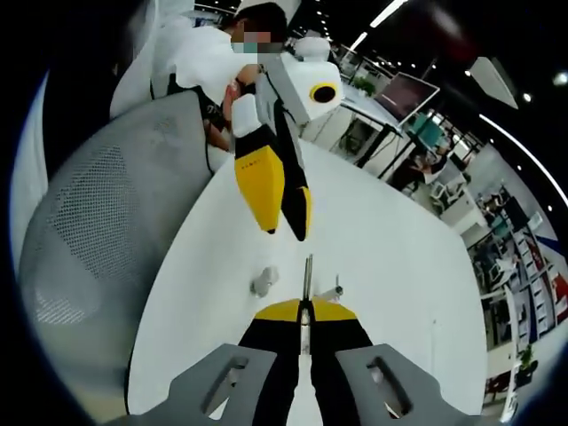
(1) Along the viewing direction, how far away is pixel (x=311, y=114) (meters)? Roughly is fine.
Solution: 0.18
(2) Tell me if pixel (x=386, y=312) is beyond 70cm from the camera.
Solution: nope
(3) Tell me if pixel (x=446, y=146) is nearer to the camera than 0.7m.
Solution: nope
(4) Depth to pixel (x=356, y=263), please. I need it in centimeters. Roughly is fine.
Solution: 35
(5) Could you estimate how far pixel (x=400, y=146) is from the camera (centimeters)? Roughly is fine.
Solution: 177
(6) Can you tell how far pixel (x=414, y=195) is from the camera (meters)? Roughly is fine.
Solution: 2.35
